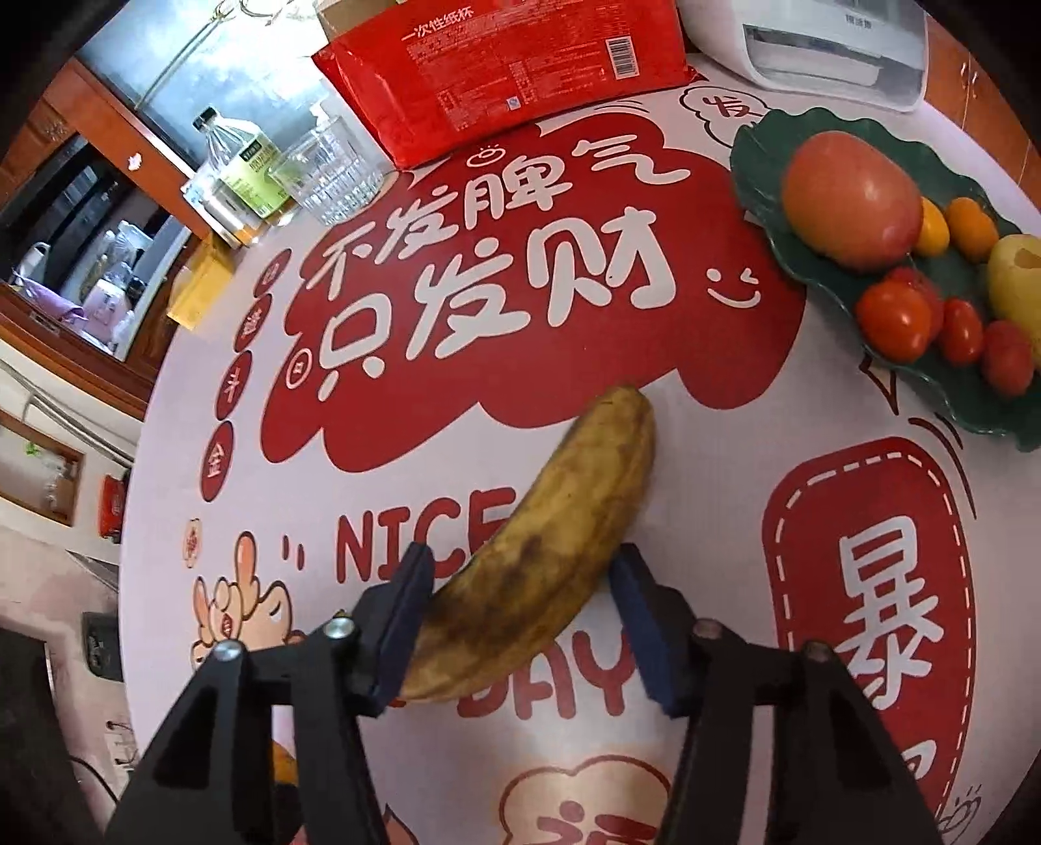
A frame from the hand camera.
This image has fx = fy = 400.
Query: Find the depth of the dark green scalloped plate at (764, 147). Measure in inches.
Result: ~5.5 inches
Query: Width of the brown-spotted banana at (533, 576) please. Measure in inches.
Result: ~1.3 inches
